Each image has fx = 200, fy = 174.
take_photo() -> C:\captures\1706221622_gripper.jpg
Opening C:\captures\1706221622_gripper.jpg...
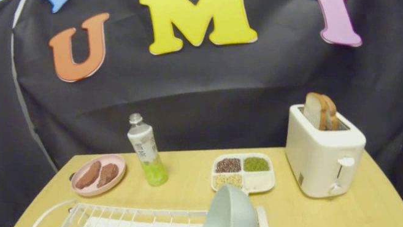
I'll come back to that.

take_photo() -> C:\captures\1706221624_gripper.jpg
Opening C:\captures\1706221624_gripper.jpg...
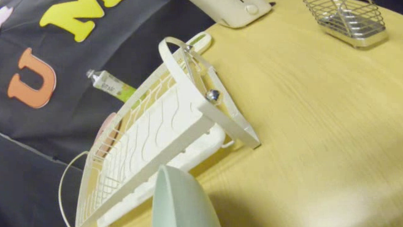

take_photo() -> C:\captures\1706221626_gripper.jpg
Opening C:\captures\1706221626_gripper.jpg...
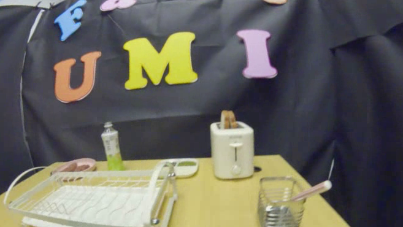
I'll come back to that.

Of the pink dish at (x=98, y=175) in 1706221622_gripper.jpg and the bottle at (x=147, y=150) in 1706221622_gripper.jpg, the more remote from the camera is the pink dish.
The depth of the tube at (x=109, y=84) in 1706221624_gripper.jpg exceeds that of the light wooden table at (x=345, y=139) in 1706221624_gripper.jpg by 41.9 cm.
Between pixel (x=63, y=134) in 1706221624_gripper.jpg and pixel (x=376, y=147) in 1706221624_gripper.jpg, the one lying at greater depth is pixel (x=63, y=134) in 1706221624_gripper.jpg.
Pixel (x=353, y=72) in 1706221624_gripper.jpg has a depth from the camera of 17.8 cm.
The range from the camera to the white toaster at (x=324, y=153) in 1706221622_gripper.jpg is 32.6 cm.
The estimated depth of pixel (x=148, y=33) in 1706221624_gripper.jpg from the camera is 69.9 cm.
